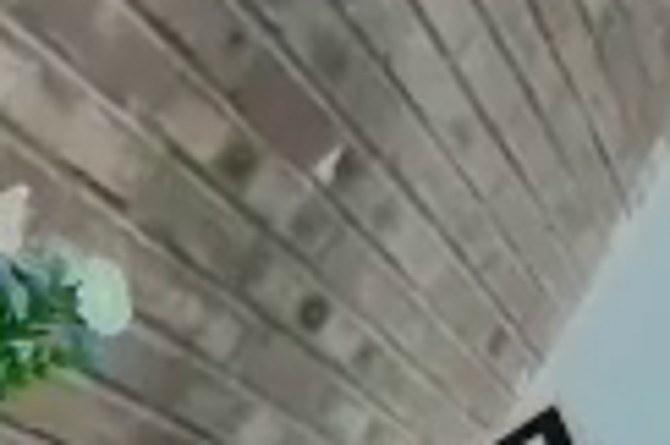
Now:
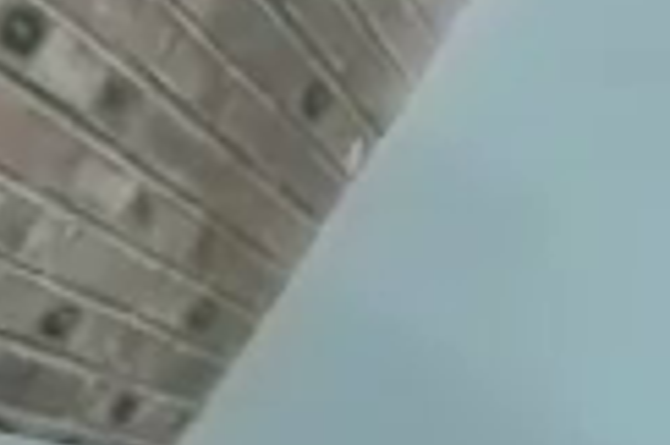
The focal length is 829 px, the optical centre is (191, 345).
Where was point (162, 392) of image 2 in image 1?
out of view
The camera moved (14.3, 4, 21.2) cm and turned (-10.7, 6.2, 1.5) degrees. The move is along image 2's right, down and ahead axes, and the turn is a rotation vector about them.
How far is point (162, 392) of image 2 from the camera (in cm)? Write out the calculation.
Same point in image 1: out of view, so can't triangulate
Depth ≈ 85.0 cm
